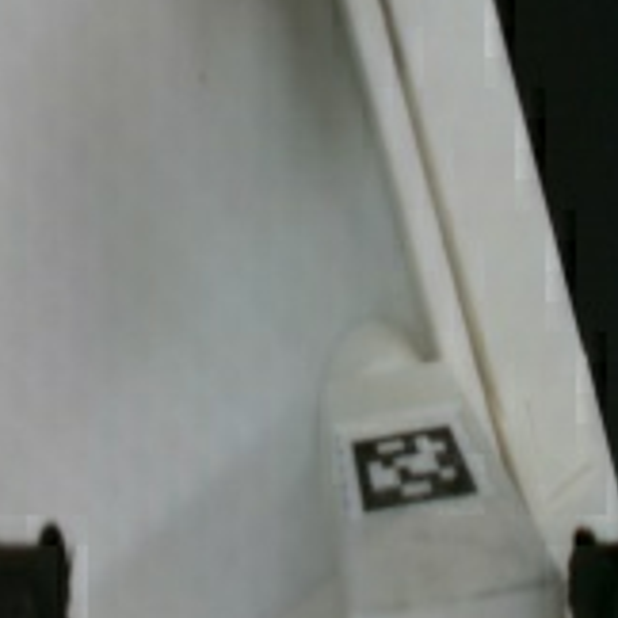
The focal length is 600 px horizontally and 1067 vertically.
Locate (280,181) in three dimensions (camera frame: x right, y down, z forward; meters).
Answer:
(-0.008, -0.020, 0.165)

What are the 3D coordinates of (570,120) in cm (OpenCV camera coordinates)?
(7.0, -2.9, 16.6)

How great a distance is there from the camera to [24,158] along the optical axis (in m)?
0.162

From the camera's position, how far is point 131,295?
0.168 meters

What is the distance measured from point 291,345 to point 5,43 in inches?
3.57

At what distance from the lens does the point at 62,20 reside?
0.517 feet

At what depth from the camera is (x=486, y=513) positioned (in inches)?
4.06

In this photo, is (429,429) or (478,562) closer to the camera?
(478,562)

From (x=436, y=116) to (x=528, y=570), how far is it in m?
0.066

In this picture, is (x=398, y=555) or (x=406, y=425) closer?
(x=398, y=555)

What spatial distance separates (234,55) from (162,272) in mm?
40

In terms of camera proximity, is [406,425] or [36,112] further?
[36,112]

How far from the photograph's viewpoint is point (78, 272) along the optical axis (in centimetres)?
16.7

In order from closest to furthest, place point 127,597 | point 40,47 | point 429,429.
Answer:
point 429,429 → point 40,47 → point 127,597

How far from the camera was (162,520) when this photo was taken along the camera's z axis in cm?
17.7

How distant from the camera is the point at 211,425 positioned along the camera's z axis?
6.83 inches

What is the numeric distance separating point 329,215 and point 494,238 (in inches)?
1.75

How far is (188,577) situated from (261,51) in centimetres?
8.9

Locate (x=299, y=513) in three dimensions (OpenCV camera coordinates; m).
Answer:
(-0.003, 0.034, 0.178)

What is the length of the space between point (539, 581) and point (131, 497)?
4.77 inches

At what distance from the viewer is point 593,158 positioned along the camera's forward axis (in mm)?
167

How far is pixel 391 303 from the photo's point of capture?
170mm

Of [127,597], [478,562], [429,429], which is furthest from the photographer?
[127,597]
